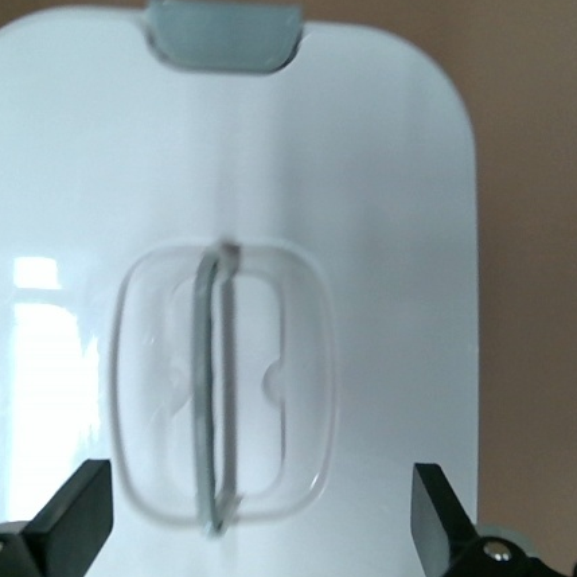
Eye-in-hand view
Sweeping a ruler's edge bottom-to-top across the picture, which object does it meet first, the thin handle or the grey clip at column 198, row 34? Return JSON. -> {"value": "the thin handle"}
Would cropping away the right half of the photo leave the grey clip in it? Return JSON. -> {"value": "yes"}
